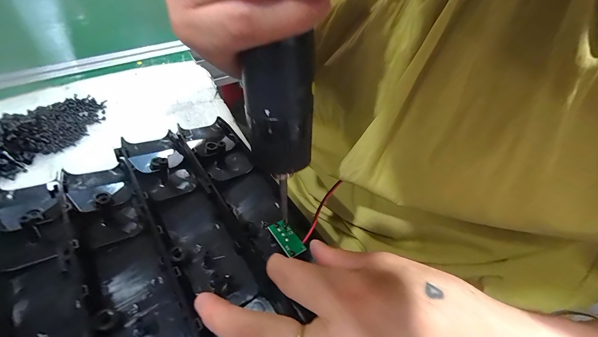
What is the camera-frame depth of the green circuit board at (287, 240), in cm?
19.5
